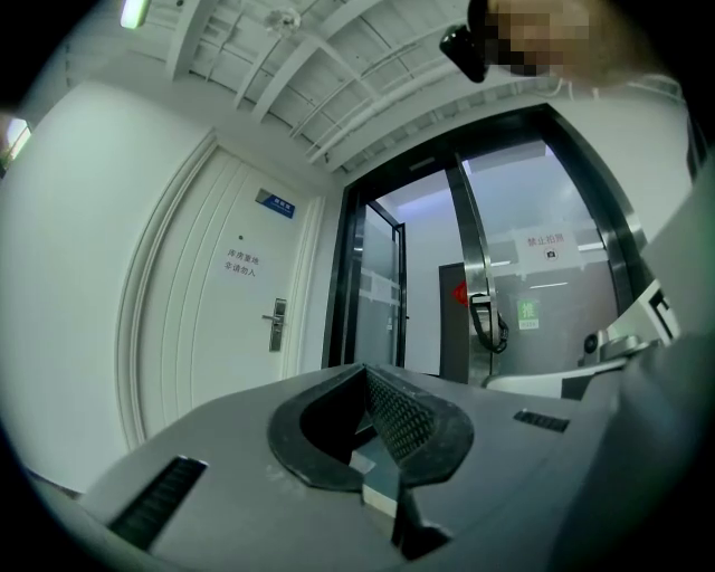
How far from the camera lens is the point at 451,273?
10.800 feet

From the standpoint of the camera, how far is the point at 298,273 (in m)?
1.110

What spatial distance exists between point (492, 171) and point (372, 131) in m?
0.994

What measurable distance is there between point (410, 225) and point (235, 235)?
4045 millimetres

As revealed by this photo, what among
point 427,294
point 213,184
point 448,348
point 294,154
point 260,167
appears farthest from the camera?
point 427,294

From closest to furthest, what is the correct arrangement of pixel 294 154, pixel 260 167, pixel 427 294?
pixel 260 167 < pixel 294 154 < pixel 427 294

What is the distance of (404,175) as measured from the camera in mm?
1348

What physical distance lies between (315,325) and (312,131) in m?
1.680

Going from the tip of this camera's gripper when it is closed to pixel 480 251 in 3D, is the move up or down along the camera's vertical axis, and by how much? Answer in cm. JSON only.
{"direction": "up", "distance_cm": 22.0}

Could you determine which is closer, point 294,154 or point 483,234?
point 483,234

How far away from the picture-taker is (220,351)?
2.317 ft

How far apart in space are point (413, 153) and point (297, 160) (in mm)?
973

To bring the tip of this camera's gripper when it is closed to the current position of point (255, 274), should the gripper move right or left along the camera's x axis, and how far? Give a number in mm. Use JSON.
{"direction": "left", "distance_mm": 632}

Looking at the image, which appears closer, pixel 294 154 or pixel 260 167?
pixel 260 167

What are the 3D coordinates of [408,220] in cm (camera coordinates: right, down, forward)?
(127.9, -168.3, 416.9)

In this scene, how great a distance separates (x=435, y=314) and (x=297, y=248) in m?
3.060

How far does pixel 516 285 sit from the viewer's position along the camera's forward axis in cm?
60.2

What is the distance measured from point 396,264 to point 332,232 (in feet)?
2.619

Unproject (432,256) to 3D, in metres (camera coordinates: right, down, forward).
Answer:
(1.660, -0.641, 3.608)

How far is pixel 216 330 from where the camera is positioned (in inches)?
27.91

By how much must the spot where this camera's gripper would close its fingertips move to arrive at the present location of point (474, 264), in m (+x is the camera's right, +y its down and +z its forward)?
(0.570, -0.157, 0.641)

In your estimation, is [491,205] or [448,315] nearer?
[491,205]

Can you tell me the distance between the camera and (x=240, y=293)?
2.750 feet

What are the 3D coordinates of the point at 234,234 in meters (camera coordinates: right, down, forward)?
(-0.733, -0.297, 0.831)

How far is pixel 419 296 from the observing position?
3568 mm

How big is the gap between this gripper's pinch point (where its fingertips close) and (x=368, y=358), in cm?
130.2

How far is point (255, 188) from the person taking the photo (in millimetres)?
935
